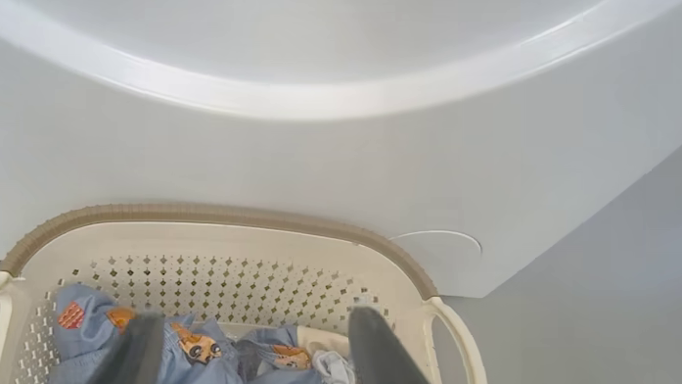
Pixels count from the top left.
Between the basket at pixel x=222, y=214 and point x=425, y=86, the one more in the foreground is point x=425, y=86.
In the depth comparison of point x=185, y=81 and point x=632, y=166, the closer one is point x=185, y=81.
The actual distance between the basket at pixel x=222, y=214 and point x=632, y=166 is close to 277 millimeters.
The actual distance between point x=425, y=86 and point x=151, y=134 is close to 157 millimeters.
Seen from the camera, point x=237, y=127 lies at a depth of 278 millimeters.
In this image, the depth of point x=151, y=134 is roughly 271 millimeters.
From the lens, point x=323, y=59 is about 270 millimeters away.
